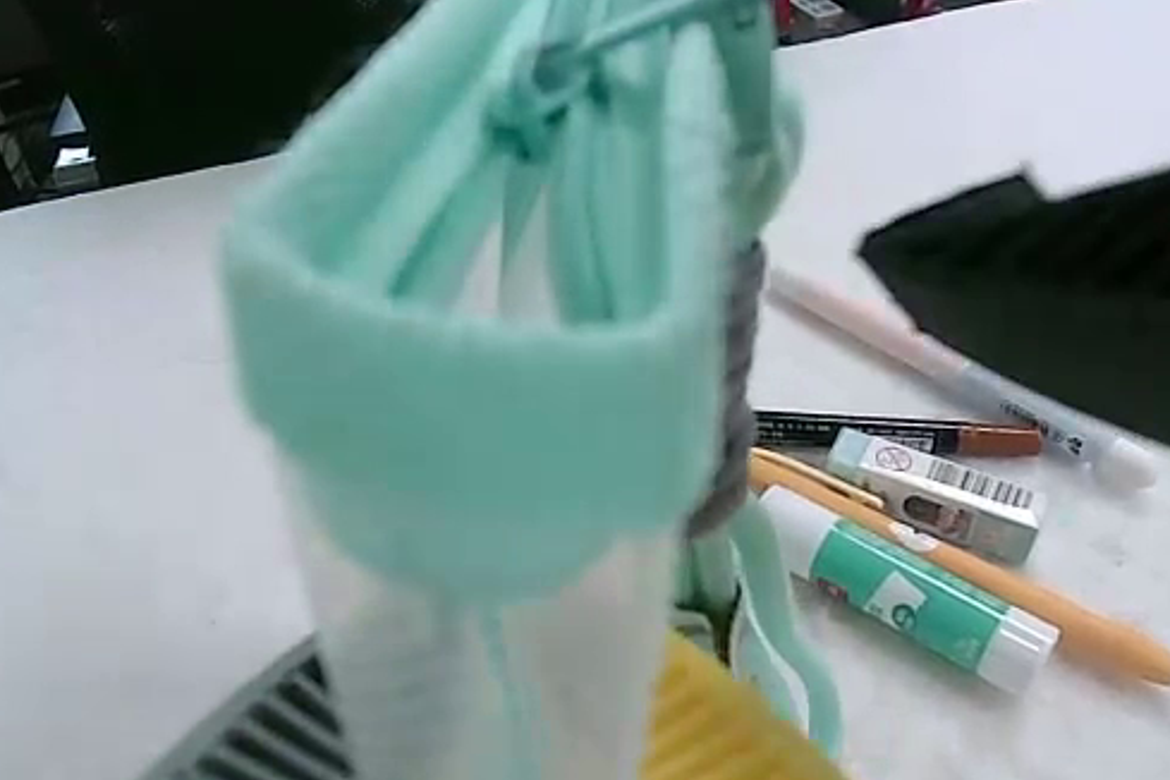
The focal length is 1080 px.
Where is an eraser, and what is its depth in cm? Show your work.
Position in the image: (936, 489)
Edge pixels: (920, 526), (946, 460)
Apparent size = sqrt((946 - 920)^2 + (526 - 460)^2) = 71 px
Real size ≈ 2.0 cm
Distance from the camera = focal length * real size / apparent size = 1080 * 2.0 / 71 = 30.4 cm
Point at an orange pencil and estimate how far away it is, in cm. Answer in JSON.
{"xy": [1097, 637], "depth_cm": 26.8}
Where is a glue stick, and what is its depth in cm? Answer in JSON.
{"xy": [900, 594], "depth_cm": 27.4}
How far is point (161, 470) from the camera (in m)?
0.340
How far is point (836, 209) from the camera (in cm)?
42.2
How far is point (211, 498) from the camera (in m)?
0.329
